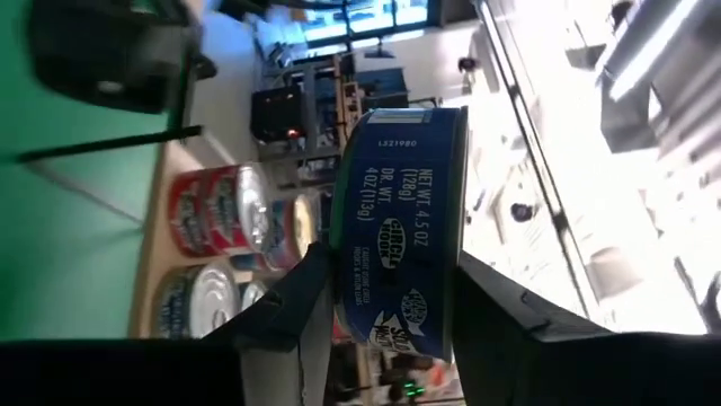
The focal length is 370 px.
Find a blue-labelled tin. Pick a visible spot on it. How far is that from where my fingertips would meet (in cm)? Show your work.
Where the fingertips would meet: at (394, 263), depth ≈ 10.9 cm
Blue-labelled tin: at (397, 221), depth ≈ 9.4 cm
Forward = object depth − fingertip depth = 9.4 − 10.9 = -1.5 cm
Right of the fingertips ≈ -0.1 cm
Down from the fingertips ≈ -1.3 cm
Straight-line distance = √(forward² + right² + down²) = √((-1.5)² + (-0.1)² + (-1.3)²) = 2.0 cm
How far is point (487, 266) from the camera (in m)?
0.088
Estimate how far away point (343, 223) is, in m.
0.098
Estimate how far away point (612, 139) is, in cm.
229.7
